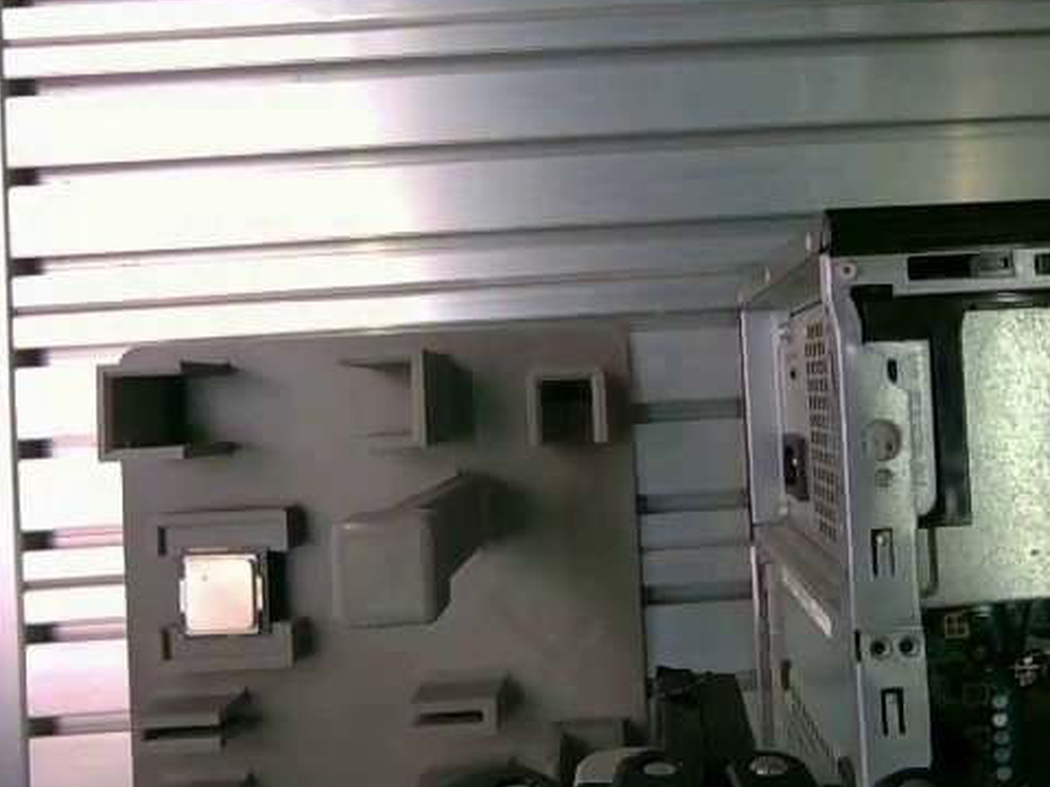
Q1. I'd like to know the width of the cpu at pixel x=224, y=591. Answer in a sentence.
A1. The span of the cpu at pixel x=224, y=591 from edge to edge is 1.3 in.

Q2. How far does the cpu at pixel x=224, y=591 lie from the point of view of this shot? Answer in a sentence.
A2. The distance between the lens and the cpu at pixel x=224, y=591 is 13.9 in.

